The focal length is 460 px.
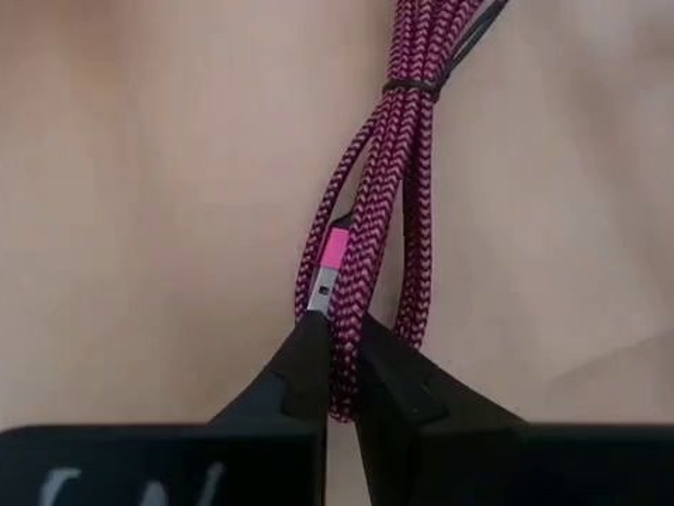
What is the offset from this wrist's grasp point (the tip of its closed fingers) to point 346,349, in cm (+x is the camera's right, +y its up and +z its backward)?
(0.1, 0.0, 1.5)

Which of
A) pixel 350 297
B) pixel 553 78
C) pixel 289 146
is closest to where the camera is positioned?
pixel 350 297

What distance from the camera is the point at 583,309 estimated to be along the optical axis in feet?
0.411

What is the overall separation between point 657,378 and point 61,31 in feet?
0.591

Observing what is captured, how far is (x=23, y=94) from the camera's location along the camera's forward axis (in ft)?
0.348

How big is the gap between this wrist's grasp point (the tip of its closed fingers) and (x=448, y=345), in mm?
28

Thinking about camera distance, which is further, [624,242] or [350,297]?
[624,242]

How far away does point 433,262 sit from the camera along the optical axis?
11.9 centimetres

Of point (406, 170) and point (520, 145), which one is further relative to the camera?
point (520, 145)

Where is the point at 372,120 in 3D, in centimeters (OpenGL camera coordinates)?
(0.8, 3.2, -11.2)

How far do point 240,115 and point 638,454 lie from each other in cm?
10.6

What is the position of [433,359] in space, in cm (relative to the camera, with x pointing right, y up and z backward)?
(2.3, -2.6, -11.4)

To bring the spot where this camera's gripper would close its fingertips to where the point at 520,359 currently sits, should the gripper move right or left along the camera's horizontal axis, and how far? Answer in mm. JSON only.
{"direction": "right", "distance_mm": 45}

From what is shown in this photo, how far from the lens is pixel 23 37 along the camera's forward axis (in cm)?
10.9

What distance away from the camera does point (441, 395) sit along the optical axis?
0.068 m

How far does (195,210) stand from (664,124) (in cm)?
14.0

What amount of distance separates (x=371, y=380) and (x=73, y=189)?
0.082 metres

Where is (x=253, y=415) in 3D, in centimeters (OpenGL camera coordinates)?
(-1.1, -2.2, -5.9)

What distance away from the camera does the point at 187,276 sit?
0.106m

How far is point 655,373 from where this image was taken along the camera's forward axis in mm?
126

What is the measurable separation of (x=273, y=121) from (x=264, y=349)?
0.191 ft

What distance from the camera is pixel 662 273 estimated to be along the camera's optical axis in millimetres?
133

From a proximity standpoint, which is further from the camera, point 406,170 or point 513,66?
point 513,66

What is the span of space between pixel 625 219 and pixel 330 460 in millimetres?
104

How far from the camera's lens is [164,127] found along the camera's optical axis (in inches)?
4.41

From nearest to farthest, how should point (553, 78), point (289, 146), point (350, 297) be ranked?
point (350, 297)
point (289, 146)
point (553, 78)

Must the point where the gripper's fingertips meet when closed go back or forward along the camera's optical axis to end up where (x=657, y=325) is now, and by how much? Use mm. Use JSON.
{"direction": "forward", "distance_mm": 19}
